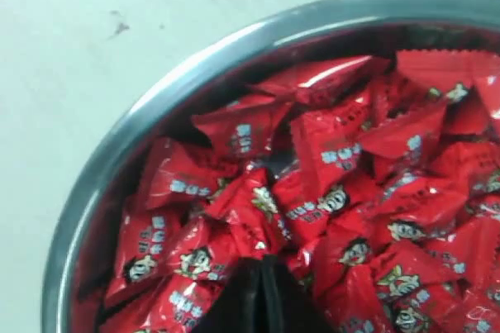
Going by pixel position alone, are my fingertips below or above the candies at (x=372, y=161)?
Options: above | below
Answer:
below
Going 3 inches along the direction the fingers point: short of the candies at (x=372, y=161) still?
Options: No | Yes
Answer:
No
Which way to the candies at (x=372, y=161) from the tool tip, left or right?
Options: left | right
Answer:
right
